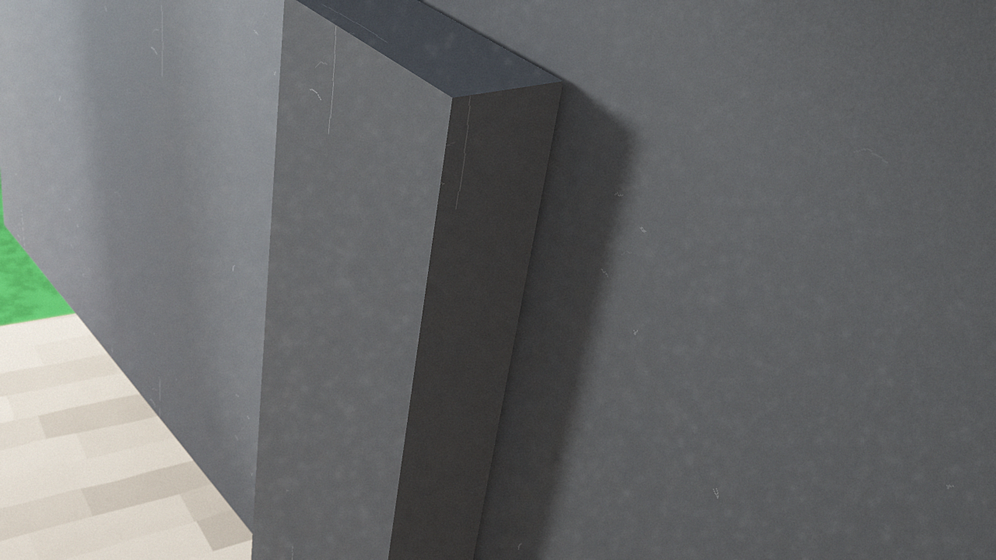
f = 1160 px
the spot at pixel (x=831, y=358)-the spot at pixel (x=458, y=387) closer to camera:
the spot at pixel (x=831, y=358)
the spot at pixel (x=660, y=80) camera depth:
19 cm
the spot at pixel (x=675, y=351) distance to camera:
20 cm
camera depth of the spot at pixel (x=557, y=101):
21 cm
